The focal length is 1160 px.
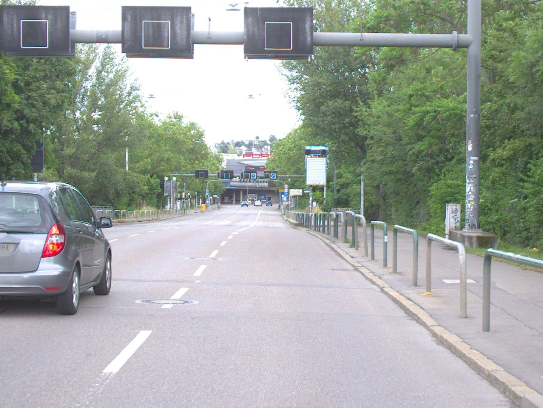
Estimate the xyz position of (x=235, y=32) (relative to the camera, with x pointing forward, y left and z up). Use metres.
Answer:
(30.59, 0.96, 4.48)

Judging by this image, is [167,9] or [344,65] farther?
[344,65]

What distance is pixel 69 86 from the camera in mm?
60614

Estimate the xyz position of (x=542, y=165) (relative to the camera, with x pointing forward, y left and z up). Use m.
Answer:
(30.14, -7.04, 0.98)

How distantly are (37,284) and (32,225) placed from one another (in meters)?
0.77

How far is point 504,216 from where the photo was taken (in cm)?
3528

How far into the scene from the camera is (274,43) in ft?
98.7

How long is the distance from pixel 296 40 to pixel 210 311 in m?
16.4

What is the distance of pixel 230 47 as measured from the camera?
30.8 meters

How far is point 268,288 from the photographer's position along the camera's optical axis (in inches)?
732

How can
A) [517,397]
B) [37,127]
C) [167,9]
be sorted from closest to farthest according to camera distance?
[517,397]
[167,9]
[37,127]

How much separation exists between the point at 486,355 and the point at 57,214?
5.00 m

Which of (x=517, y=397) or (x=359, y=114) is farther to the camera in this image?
(x=359, y=114)

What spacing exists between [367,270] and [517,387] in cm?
1418

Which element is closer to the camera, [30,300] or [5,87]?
[30,300]

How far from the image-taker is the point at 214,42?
3051 centimetres

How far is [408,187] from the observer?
62.9 meters

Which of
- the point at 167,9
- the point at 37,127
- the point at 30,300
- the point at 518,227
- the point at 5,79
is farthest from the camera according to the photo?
the point at 37,127

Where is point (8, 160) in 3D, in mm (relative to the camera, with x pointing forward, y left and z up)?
(63300, 14278, 2343)

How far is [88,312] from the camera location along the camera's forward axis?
14.2 metres

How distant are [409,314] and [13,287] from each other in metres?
5.34

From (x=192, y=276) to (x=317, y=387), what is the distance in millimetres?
11333

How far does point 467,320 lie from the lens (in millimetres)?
13636
